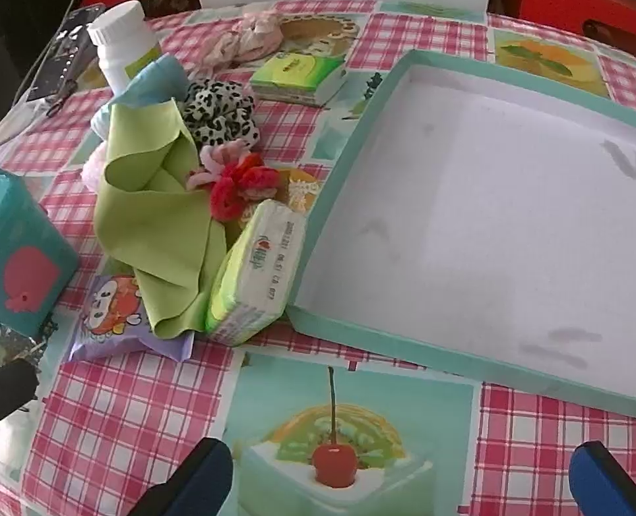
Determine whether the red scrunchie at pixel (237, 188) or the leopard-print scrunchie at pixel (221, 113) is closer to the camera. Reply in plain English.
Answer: In the comparison between the red scrunchie at pixel (237, 188) and the leopard-print scrunchie at pixel (221, 113), the closer to the camera is the red scrunchie.
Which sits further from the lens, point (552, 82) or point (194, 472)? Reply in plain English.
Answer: Of point (194, 472) and point (552, 82), the more distant from the viewpoint is point (552, 82).
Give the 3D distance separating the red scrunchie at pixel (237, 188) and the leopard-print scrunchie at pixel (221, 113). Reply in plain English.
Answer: The distance from the red scrunchie at pixel (237, 188) to the leopard-print scrunchie at pixel (221, 113) is 7.1cm.
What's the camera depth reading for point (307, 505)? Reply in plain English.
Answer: Point (307, 505) sits 15.0cm from the camera.
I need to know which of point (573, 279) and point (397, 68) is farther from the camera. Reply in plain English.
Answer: Seen from the camera, of point (573, 279) and point (397, 68) the further one is point (397, 68).
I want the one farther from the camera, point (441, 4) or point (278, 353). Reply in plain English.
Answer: Between point (441, 4) and point (278, 353), the one lying at greater depth is point (441, 4).
